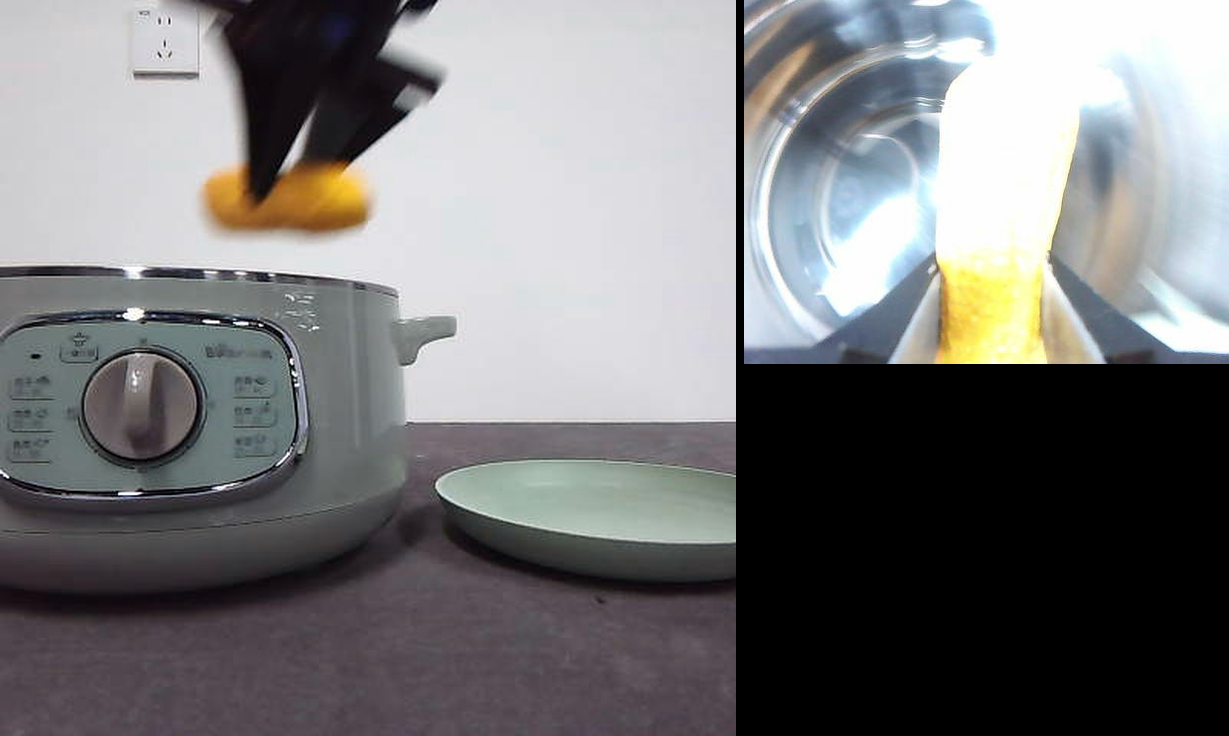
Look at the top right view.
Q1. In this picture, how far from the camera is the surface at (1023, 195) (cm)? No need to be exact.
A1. 11 centimeters, roughly.

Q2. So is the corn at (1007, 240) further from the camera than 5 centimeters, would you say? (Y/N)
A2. Y

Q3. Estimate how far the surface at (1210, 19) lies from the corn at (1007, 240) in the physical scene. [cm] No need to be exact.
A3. roughly 32 centimeters

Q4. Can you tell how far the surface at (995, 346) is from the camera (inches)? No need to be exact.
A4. 4 inches or so.

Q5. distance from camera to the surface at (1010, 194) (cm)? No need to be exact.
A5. It's about 11 centimeters away.

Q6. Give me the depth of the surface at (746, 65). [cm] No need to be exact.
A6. The camera is 23 centimeters from the surface at (746, 65).

